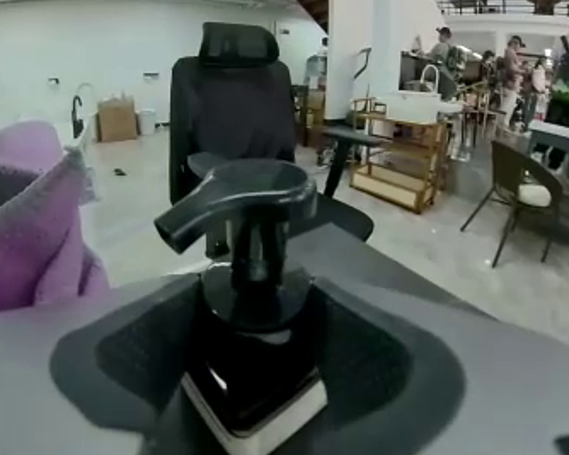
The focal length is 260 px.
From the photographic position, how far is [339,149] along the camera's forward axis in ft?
3.201

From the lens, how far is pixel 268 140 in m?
1.009

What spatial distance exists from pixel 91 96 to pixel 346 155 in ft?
15.555

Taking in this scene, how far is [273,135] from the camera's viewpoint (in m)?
1.017

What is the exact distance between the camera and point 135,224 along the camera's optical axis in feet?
5.373

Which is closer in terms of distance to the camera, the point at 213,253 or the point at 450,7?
the point at 213,253

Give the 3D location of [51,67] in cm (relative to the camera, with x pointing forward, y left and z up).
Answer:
(270.6, 392.2, 242.9)

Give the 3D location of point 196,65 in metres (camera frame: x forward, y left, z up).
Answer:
(0.754, 0.310, 0.564)

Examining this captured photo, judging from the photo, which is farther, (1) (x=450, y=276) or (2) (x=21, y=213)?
(1) (x=450, y=276)

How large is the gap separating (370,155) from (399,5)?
62.49 inches

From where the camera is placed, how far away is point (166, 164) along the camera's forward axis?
2701 millimetres

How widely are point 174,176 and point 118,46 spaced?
4398 mm

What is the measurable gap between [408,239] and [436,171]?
70.4 cm

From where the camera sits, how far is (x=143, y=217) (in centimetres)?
173.0

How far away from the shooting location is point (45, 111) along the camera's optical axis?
301.3 centimetres

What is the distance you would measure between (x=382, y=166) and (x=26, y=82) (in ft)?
18.098

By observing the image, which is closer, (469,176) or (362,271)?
(362,271)

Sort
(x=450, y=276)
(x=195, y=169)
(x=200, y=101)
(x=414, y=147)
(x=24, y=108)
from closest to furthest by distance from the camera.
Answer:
1. (x=195, y=169)
2. (x=200, y=101)
3. (x=450, y=276)
4. (x=414, y=147)
5. (x=24, y=108)

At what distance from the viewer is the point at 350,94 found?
3.069 m

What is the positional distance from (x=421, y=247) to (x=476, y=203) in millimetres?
965

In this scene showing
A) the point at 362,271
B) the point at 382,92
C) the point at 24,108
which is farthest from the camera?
the point at 24,108

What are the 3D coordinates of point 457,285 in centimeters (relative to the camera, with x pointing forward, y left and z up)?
(125.5, -87.9, -33.4)

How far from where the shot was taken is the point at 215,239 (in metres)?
0.800
